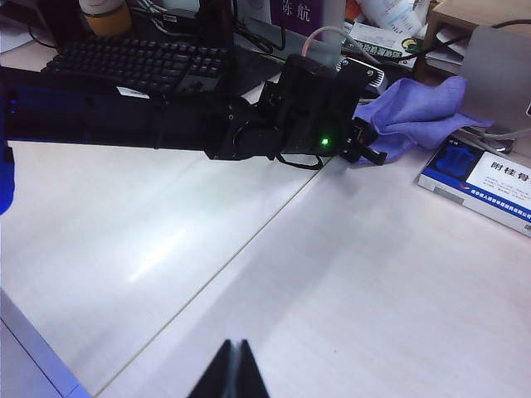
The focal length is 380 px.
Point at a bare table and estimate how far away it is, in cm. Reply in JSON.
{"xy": [373, 274], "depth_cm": 44.8}
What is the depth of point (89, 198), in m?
0.550
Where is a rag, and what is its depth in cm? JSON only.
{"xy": [423, 112], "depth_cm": 54.6}
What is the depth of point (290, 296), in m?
0.436
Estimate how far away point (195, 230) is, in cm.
50.3
